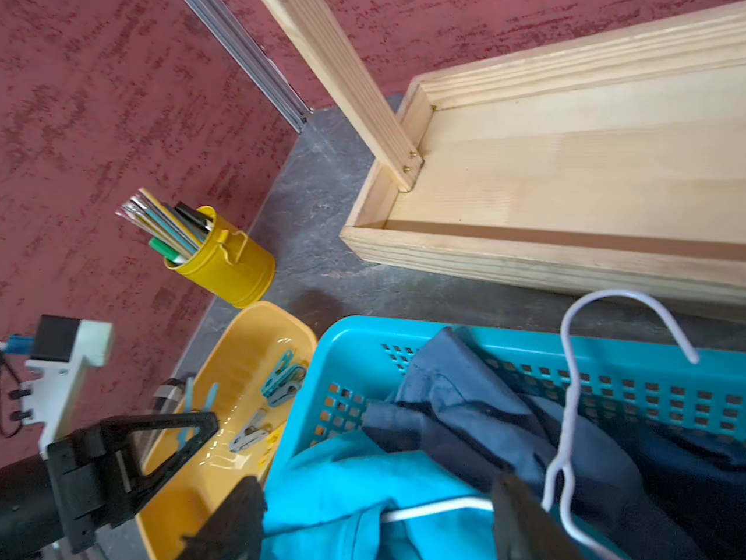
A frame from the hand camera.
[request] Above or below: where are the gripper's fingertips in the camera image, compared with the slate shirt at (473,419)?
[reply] below
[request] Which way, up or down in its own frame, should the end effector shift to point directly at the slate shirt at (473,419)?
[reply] down
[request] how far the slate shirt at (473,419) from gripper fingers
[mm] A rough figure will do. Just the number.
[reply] 152
